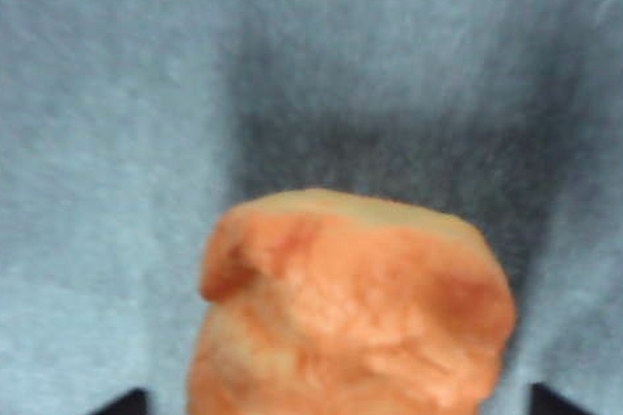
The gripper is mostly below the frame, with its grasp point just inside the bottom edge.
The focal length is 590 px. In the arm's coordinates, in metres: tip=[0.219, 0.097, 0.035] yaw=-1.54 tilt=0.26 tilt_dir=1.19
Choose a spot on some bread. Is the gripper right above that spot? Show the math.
Bread: pixel (346, 409)
Spot straight below the gripper: (341, 404)
Offset right in the picture ≈ 0.008 m
Offset up in the picture ≈ 0.017 m
Picture right, in the arm's axes = (cos(yaw), sin(yaw)) = (cos(-1.54), sin(-1.54)) = (0.031, -1.000)
Picture up, in the arm's axes = (-sin(yaw), cos(yaw)) = (1.000, 0.031)
Move = offset right * picture right + offset up * picture up = 0.008 * (0.031, -1.000) + 0.017 * (1.000, 0.031) = (0.017, -0.007) m
New position = tip + move = (0.219, 0.097) + (0.017, -0.007) = (0.236, 0.090) m
Length of the move = sqrt(0.017^2 + (-0.007)^2) = 0.018 m
Lined up (within 0.02 m)? 0.018 < 0.02, so yes
